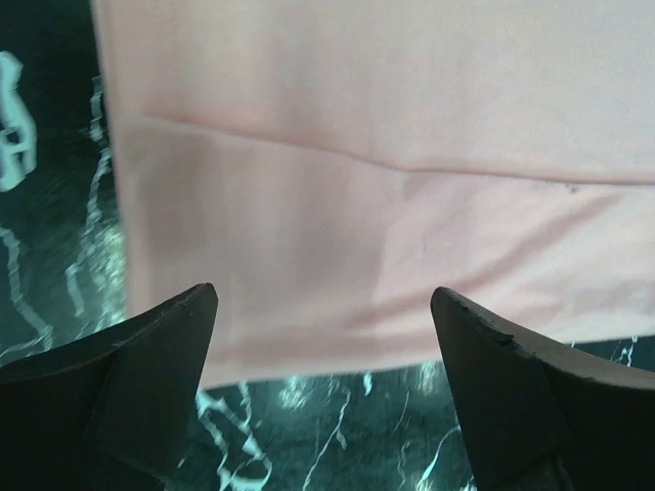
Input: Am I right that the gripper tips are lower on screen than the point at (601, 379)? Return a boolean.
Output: False
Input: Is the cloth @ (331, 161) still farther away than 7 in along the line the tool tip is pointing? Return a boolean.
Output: False
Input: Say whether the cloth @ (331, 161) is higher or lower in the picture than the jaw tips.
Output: Higher
